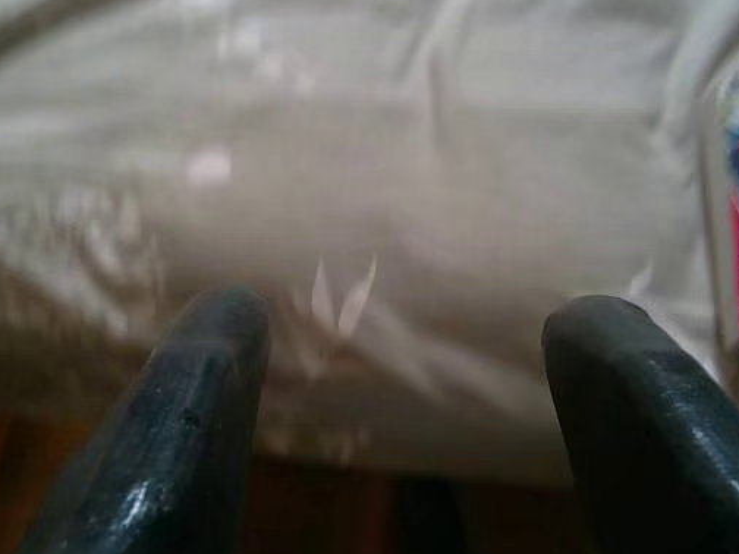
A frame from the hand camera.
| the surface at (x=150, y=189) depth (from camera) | 29.3 cm |
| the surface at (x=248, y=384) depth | 8.1 cm |
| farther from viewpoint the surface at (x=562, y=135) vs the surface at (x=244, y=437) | the surface at (x=562, y=135) |
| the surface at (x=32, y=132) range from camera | 29.7 cm |
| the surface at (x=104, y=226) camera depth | 29.0 cm |
